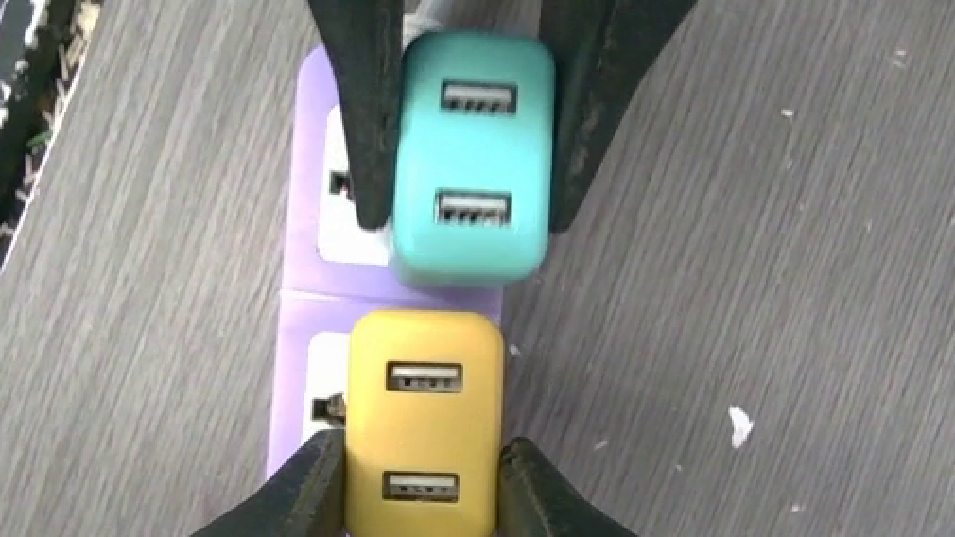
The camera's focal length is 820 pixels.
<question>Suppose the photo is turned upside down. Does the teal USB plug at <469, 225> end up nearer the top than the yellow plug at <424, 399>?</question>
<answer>No</answer>
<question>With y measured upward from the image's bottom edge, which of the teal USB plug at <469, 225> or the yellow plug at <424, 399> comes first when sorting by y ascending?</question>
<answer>The yellow plug</answer>
